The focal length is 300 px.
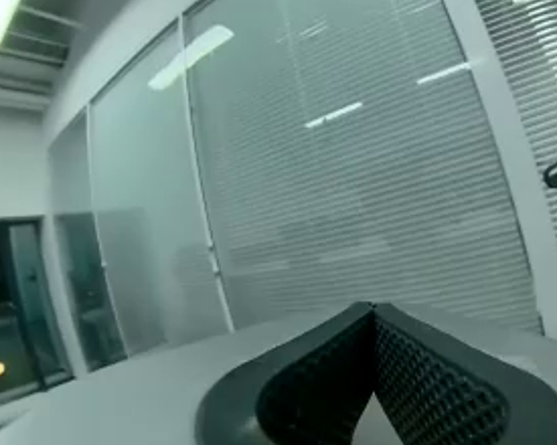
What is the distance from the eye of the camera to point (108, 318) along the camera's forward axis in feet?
7.719

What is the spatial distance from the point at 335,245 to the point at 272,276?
312mm

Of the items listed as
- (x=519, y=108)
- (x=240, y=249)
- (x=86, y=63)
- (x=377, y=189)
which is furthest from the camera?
(x=86, y=63)

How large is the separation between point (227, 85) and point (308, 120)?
1.526 ft

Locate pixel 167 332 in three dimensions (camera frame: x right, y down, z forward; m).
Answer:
(-0.641, 0.632, 1.794)

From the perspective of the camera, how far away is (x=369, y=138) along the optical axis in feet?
3.061

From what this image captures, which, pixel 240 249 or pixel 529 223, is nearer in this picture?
pixel 529 223

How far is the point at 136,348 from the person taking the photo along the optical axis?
209.8cm

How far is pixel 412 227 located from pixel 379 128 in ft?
1.108

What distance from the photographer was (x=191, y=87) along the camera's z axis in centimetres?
142.9

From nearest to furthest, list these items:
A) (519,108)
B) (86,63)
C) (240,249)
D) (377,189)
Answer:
(519,108) < (377,189) < (240,249) < (86,63)

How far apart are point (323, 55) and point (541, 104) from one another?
76.0cm

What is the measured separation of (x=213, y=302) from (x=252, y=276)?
29.3 centimetres

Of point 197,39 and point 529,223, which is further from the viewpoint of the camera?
point 197,39

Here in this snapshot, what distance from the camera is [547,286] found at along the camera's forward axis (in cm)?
67.5

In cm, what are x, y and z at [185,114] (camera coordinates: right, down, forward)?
(-47.3, -51.0, 146.4)

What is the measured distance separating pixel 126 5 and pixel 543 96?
2579mm

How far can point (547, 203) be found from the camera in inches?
25.31

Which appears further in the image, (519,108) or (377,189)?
(377,189)

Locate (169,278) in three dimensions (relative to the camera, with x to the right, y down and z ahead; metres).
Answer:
(-0.581, 0.301, 1.689)

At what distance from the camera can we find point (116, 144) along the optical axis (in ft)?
6.420

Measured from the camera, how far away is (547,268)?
2.191 feet

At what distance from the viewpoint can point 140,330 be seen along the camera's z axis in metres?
2.006
